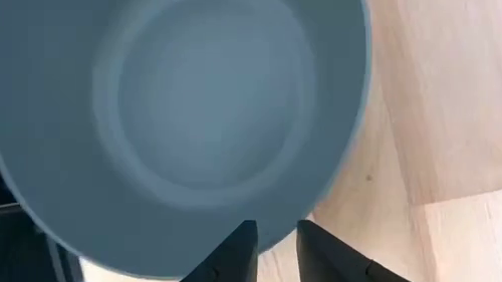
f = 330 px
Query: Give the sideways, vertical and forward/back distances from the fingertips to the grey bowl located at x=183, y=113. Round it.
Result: Left: 5 centimeters, up: 3 centimeters and forward: 8 centimeters
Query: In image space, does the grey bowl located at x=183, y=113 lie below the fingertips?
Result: No
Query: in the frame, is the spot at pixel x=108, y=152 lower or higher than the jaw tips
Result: Higher
